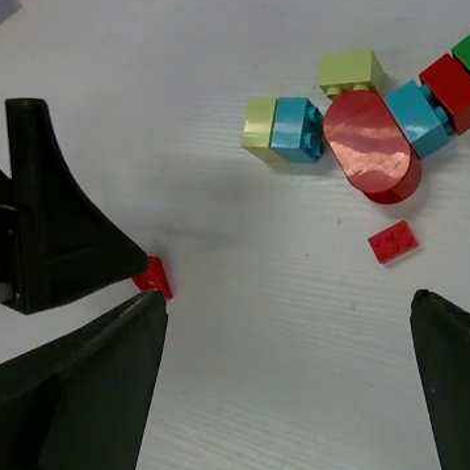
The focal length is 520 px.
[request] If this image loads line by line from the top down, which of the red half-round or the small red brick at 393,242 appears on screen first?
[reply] the red half-round
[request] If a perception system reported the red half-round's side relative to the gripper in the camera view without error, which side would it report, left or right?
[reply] right
